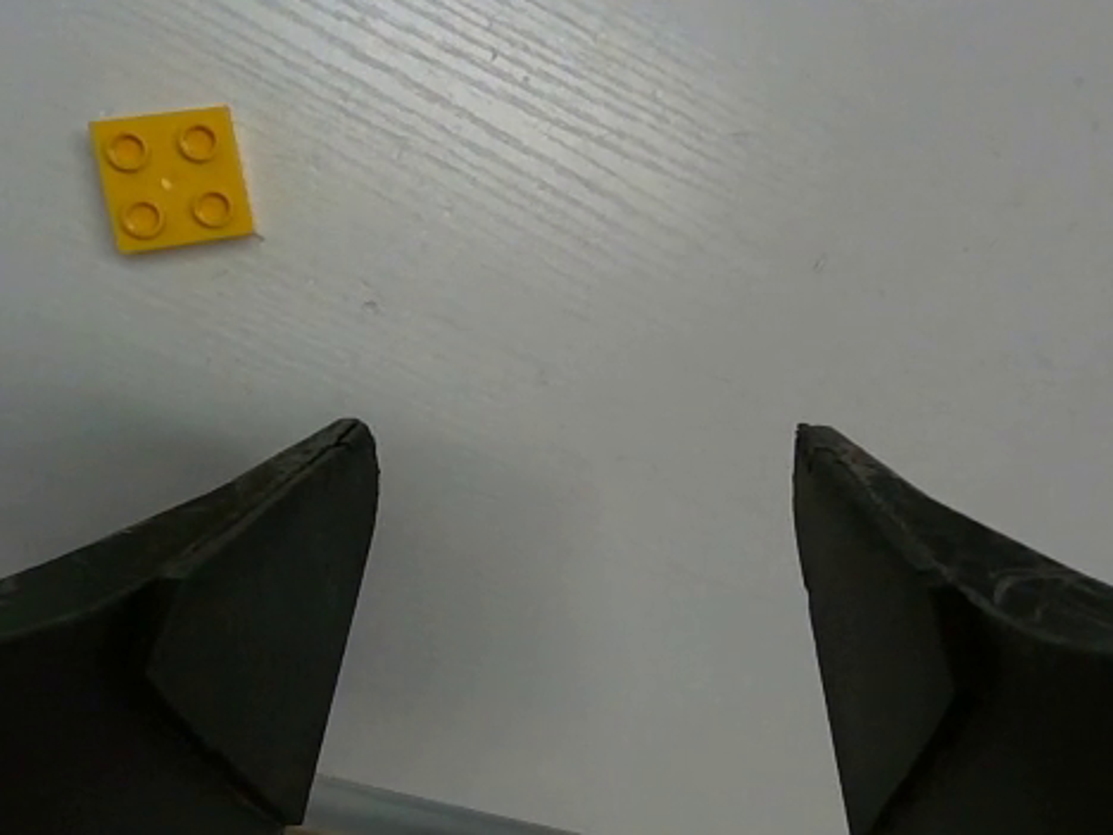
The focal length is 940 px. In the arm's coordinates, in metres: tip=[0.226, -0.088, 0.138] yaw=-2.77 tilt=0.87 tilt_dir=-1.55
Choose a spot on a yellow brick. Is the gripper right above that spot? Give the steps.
Yellow brick: at (170, 165)
Where the gripper would land: (430, 361)
Offset right in the picture ≈ -0.065 m
Offset up in the picture ≈ 0.052 m
Picture right, in the arm's axes = (cos(yaw), sin(yaw)) = (cos(-2.77), sin(-2.77)) = (-0.932, -0.363)
Picture up, in the arm's axes = (-sin(yaw), cos(yaw)) = (0.363, -0.932)
Move = offset right × picture right + offset up × picture up = -0.065 × (-0.932, -0.363) + 0.052 × (0.363, -0.932) = (0.079, -0.025) m
Target = tip + move = (0.226, -0.088) + (0.079, -0.025) = (0.305, -0.113) m
Distance to move = √(0.079² + (-0.025)²) = 0.083 m
Lined up (within 0.02 m)? 0.083 ≥ 0.02, so no
